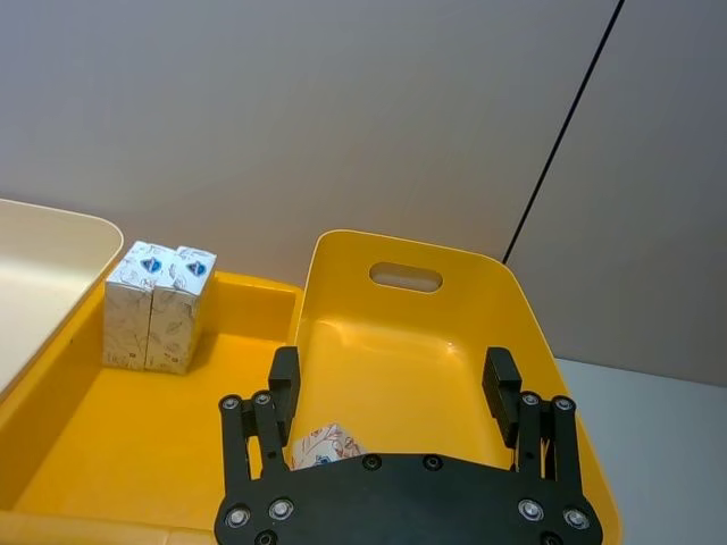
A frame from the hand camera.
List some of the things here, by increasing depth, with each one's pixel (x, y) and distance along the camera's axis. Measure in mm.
yellow plastic bin: [90, 452], 334 mm
white patterned box: [128, 287], 344 mm
white patterned box: [180, 294], 353 mm
yellow plastic bin: [394, 335], 513 mm

